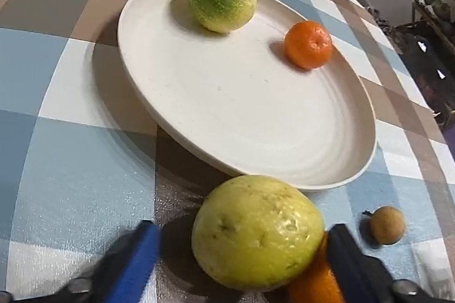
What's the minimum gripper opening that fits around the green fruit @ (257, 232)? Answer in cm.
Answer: It measures about 4.7 cm.
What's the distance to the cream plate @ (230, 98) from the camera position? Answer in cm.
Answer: Maybe 19.0 cm.
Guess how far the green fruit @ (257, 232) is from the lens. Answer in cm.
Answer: 9.9 cm.
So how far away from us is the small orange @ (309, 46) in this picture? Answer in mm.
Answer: Estimated at 229 mm.
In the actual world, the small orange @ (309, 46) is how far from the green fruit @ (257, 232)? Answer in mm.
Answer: Around 178 mm, point to point.
